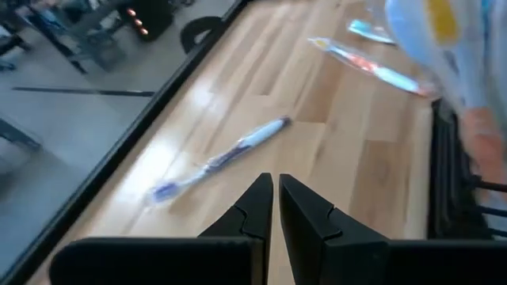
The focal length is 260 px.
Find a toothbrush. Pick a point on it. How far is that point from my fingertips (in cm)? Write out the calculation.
Where the fingertips would meet: pixel (278, 189), depth ~ 11.0 cm
Toothbrush: pixel (164, 192), depth ~ 29.1 cm
Forward = object depth - fingertip depth = 29.1 - 11.0 = 18.1 cm
Right of the fingertips ~ -11.3 cm
Down from the fingertips ~ 3.6 cm
Total distance = sqrt(forward**2 + right**2 + down**2) = sqrt(18.1**2 + (-11.3)**2 + 3.6**2) = 21.6 cm
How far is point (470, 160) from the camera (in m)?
0.12
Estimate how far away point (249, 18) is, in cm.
56.4
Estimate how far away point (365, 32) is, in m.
0.38
